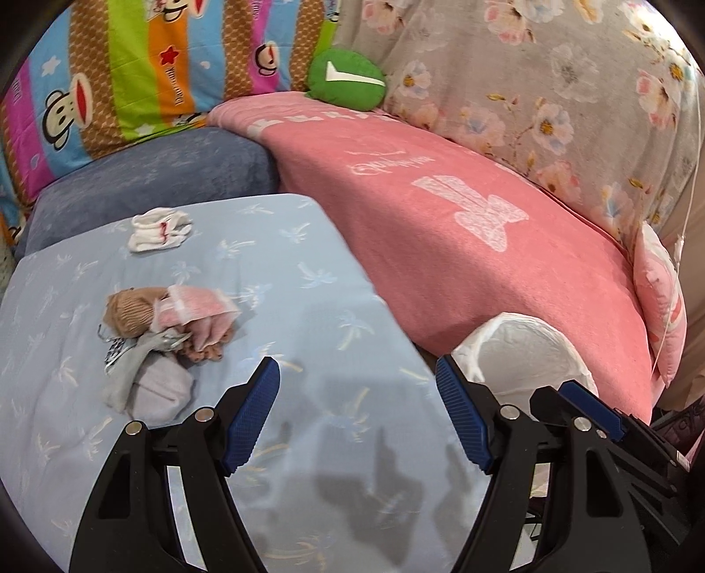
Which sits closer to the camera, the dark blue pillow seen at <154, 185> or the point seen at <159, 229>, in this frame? The point seen at <159, 229>, it seems.
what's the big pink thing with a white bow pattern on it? a pink blanket or cover
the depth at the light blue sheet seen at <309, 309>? Depth: 0.291 metres.
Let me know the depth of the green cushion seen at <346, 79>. It's roughly 0.890 metres from the lens.
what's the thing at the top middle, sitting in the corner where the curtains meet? a green cushion
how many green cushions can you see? there's just one green cushion.
